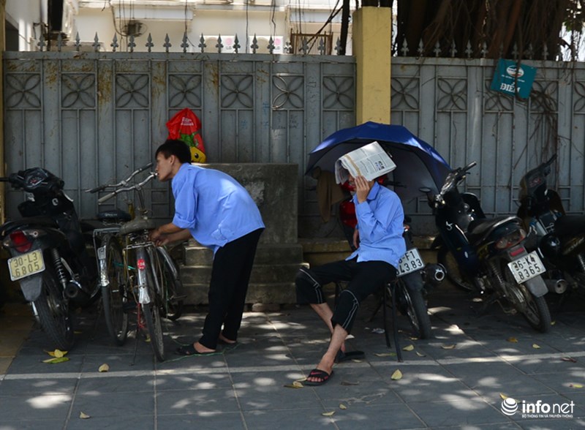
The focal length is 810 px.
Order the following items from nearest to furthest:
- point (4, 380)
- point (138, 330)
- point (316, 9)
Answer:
point (4, 380) → point (138, 330) → point (316, 9)

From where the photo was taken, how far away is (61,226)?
252 inches

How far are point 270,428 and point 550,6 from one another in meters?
5.80

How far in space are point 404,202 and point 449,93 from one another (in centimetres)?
163

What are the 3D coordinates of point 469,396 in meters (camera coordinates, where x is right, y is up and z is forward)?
(1.05, -1.08, 4.82)

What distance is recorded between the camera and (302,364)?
5496 millimetres

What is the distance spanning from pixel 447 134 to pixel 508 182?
807 mm

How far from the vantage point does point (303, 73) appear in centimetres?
783

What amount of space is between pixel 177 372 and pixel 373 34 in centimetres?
402

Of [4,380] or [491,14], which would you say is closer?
[4,380]

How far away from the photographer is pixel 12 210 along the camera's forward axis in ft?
25.0

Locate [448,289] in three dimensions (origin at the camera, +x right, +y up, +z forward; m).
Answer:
(1.52, -0.72, 7.89)

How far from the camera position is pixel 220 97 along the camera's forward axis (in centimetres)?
775

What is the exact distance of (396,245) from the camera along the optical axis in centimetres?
548

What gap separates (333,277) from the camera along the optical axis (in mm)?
5562

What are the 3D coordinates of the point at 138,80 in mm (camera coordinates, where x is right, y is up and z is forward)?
(-1447, 1262, 7633)

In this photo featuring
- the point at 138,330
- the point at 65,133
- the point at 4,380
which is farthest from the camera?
the point at 65,133

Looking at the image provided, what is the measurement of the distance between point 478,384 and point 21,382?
285 centimetres

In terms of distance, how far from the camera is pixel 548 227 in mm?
7113

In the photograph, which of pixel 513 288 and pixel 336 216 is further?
pixel 336 216

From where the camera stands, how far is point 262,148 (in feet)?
25.8

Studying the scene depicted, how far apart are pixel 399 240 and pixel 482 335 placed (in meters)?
1.32

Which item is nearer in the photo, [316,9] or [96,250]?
[96,250]
